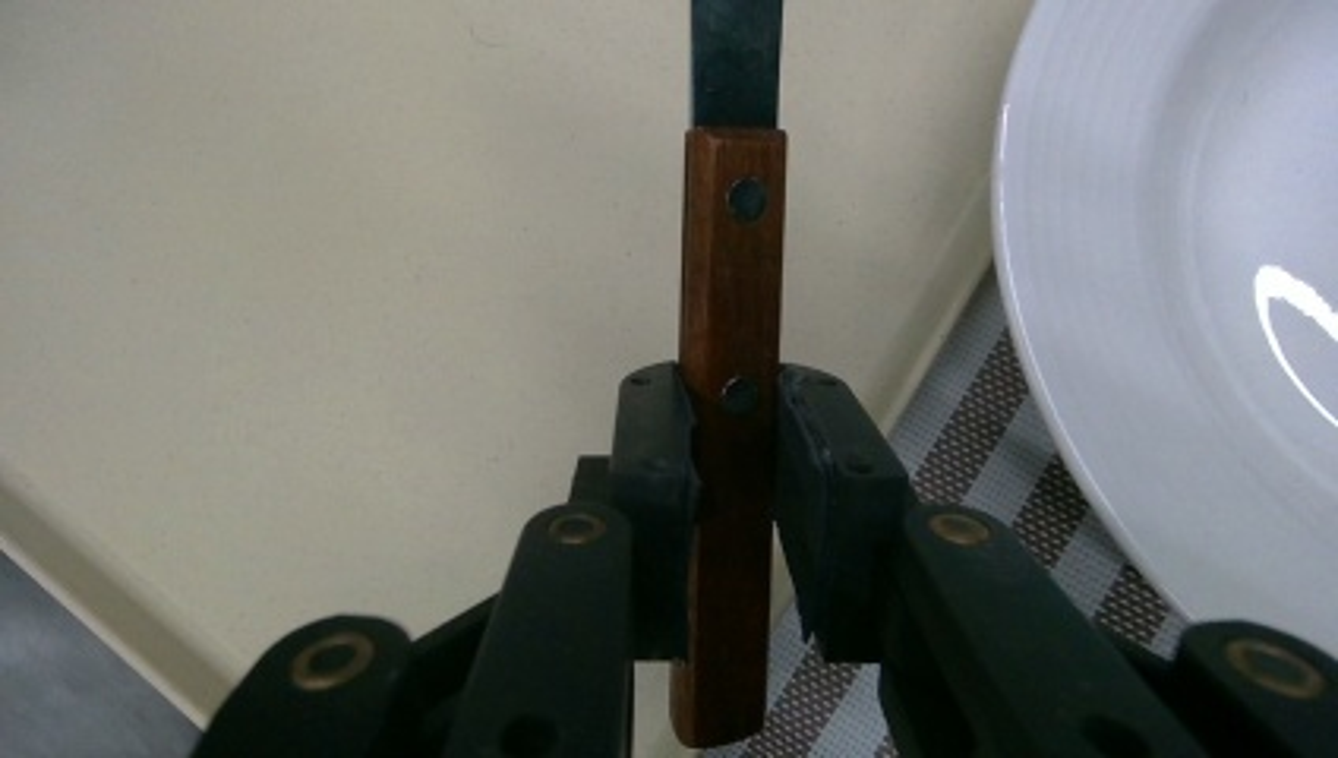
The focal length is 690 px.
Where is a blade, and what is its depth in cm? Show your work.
Pixel: (736, 58)
Edge pixels: (692, 64), (777, 64)
Span in pixels = 777 - 692 = 85 px
True span ≈ 1.1 cm
Depth = focal length * true span / span in pixels = 690 * 1.1 / 85 = 8.9 cm
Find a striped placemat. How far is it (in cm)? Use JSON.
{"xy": [973, 446], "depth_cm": 15.2}
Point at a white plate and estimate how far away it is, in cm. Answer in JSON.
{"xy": [1169, 156], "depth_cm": 13.4}
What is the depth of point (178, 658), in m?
0.172
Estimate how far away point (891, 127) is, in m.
0.165
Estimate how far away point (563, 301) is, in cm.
17.4
